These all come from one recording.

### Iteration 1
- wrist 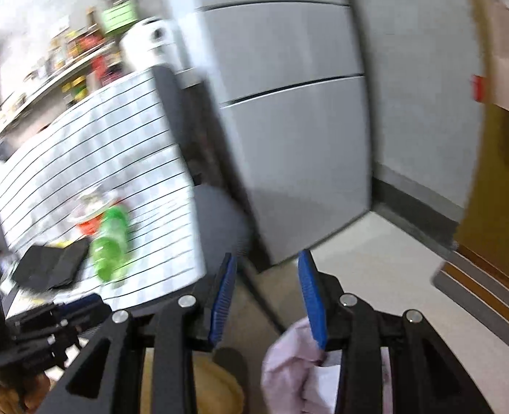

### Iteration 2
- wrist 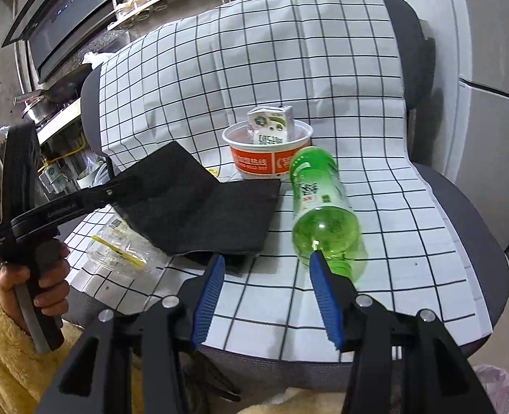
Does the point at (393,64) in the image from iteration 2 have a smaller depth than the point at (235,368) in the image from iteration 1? yes
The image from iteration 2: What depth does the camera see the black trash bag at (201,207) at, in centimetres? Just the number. 29.0
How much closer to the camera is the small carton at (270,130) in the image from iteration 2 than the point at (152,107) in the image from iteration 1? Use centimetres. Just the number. 13.8
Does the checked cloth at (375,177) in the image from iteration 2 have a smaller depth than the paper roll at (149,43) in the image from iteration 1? yes
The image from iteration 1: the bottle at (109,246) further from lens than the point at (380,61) no
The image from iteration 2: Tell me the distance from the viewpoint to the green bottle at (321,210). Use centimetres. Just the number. 18.7
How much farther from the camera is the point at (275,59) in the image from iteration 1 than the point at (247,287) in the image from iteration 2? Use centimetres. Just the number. 29.4
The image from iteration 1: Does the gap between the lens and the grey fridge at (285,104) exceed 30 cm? yes
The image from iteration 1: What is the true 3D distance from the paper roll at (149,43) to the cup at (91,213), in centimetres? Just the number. 62.5
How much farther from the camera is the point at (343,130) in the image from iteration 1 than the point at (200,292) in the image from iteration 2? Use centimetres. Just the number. 59.4
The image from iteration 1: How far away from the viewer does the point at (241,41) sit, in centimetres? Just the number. 44.2
